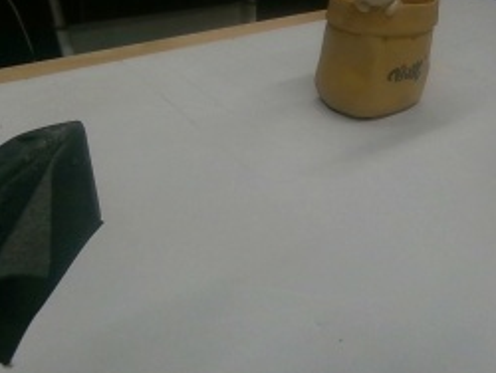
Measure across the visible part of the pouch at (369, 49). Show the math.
True size ≈ 7.4 cm
Edge pixels: (323, 41), (427, 60)
Apparent size = √((427 - 323)² + (60 - 41)²) = 106 px
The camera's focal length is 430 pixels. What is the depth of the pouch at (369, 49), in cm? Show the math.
Distance = focal length × true size / apparent size = 430 × 7.4 / 106 = 30.0 cm
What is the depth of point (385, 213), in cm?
22.4
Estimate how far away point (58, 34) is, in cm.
148.9
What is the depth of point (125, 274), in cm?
18.6
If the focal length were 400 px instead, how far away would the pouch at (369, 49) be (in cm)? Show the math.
Distance = focal length × true size / apparent size = 400 × 7.4 / 106 = 27.9 cm
